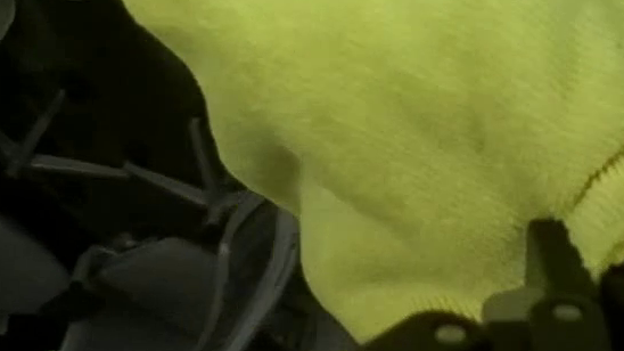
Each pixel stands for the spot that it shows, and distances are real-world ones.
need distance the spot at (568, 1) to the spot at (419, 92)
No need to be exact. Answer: 0.03 meters.
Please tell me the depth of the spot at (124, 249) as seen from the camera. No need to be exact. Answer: 2.48 meters.
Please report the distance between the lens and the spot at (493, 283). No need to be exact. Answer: 0.15 meters.
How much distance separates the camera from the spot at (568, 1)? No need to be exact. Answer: 0.14 meters.
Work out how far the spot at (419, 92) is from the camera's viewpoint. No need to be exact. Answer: 0.14 meters.
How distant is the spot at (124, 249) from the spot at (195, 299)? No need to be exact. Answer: 0.25 meters.
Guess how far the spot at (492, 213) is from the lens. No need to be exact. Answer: 0.15 meters.
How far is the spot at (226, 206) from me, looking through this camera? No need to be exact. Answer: 2.72 meters.
